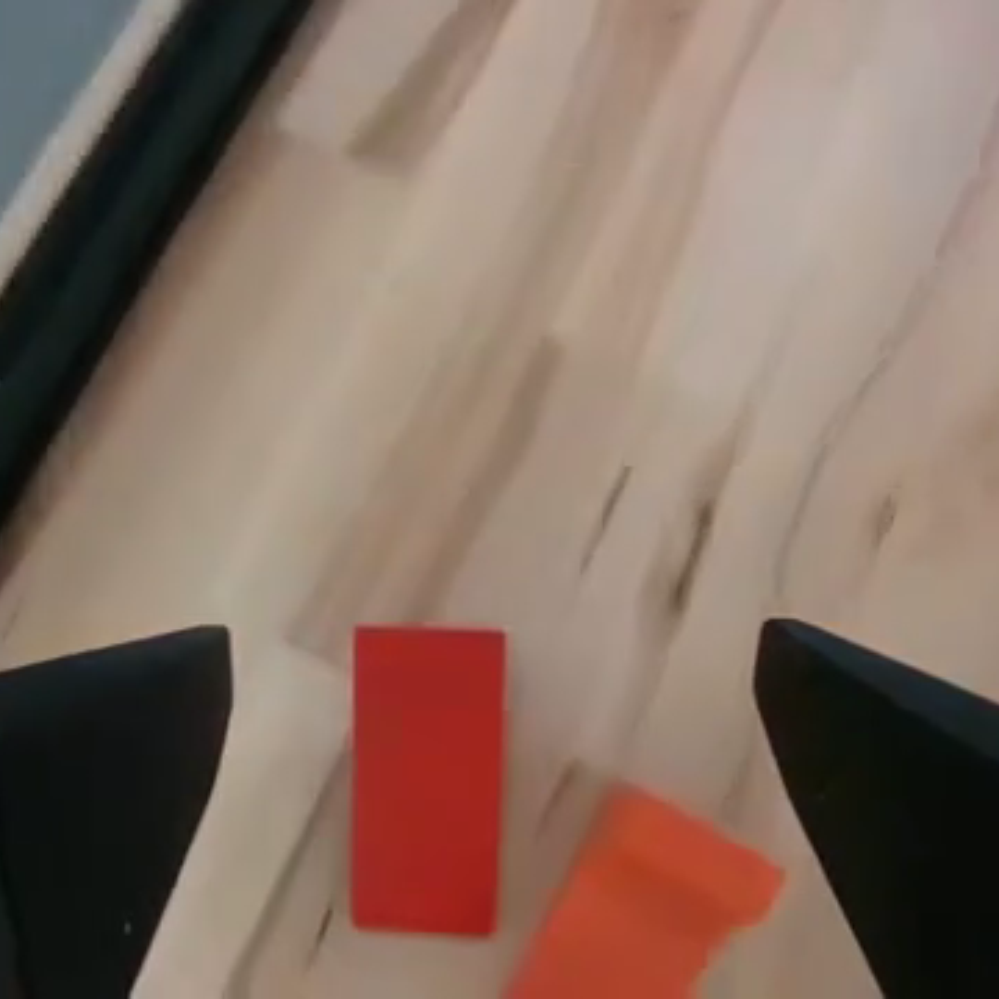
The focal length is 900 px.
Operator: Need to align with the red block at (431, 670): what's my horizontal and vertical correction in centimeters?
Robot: 0.7 centimeters left and 3.1 centimeters down
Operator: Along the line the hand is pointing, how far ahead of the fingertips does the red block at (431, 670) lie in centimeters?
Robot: 5.3 centimeters
